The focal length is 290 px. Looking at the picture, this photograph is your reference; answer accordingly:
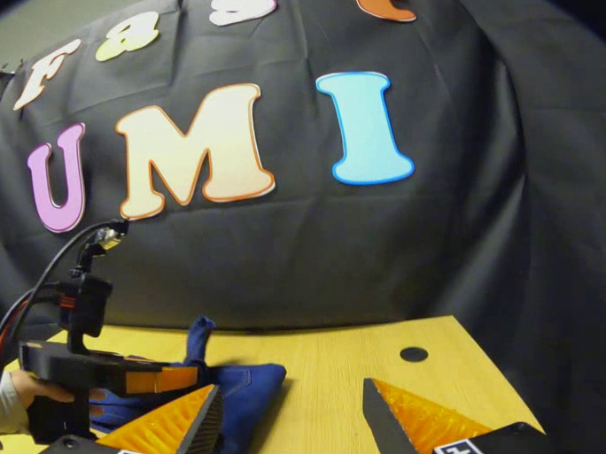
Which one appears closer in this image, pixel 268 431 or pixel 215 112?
pixel 268 431

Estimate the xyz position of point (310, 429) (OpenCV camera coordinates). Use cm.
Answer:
(1.5, 31.0, 29.1)

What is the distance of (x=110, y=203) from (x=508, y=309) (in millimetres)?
1033

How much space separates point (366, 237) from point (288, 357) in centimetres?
31.0

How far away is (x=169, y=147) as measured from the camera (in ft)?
1.844

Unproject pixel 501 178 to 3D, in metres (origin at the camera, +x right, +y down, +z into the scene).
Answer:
(0.455, -0.146, 0.527)

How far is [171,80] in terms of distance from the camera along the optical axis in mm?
566

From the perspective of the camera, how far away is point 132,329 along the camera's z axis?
641 millimetres

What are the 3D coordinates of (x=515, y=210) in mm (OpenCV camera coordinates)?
(501, -67, 532)

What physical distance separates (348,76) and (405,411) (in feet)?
2.140

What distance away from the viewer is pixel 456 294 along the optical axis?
57.1cm

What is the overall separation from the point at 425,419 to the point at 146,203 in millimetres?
646

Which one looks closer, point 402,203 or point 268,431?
point 268,431

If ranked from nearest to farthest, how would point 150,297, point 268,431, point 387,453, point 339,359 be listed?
point 387,453, point 268,431, point 339,359, point 150,297

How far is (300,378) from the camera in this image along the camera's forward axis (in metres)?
0.422

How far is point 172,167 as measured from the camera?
0.563 meters

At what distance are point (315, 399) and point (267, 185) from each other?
17.88 inches

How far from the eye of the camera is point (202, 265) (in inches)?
23.06

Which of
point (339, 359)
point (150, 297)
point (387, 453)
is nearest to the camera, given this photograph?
point (387, 453)

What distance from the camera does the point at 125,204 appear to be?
563 mm

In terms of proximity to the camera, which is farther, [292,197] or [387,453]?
[292,197]

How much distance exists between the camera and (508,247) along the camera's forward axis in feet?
1.778

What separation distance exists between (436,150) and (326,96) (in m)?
0.262
